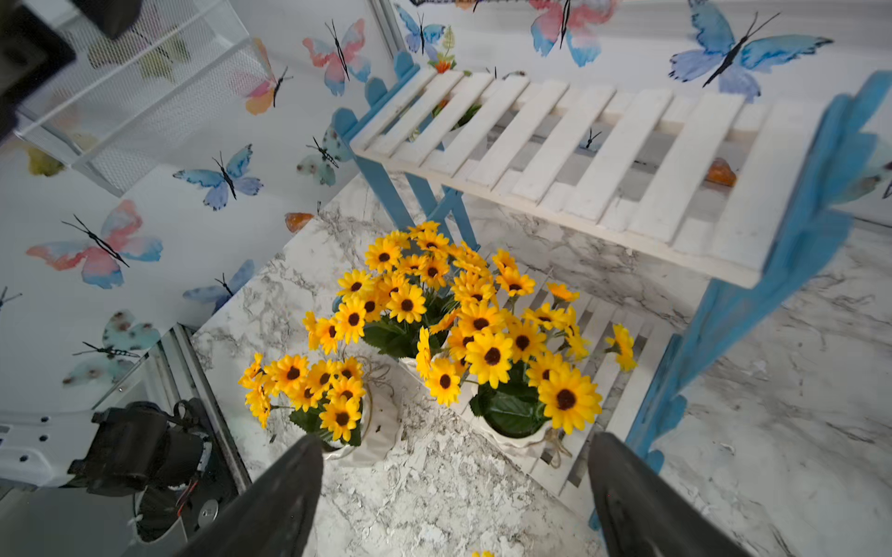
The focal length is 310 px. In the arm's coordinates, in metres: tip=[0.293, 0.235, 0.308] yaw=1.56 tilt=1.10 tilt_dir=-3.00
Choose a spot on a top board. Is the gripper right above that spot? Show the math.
Top board: pixel (604, 159)
Going straight down, the gripper lands at: (525, 496)
Offset right in the picture ≈ 0.081 m
Offset up in the picture ≈ 0.135 m
Picture right, in the arm's axes = (cos(yaw), sin(yaw)) = (cos(1.56), sin(1.56)) = (0.011, 1.000)
Picture up, in the arm's axes = (-sin(yaw), cos(yaw)) = (-1.000, 0.011)
Move = offset right × picture right + offset up × picture up = 0.081 × (0.011, 1.000) + 0.135 × (-1.000, 0.011) = (-0.134, 0.082) m
New position = tip + move = (0.293, 0.235) + (-0.134, 0.082) = (0.159, 0.317) m
Distance to move = √((-0.134)² + 0.082²) = 0.157 m
Lined up (within 0.02 m)? 0.157 ≥ 0.02, so no
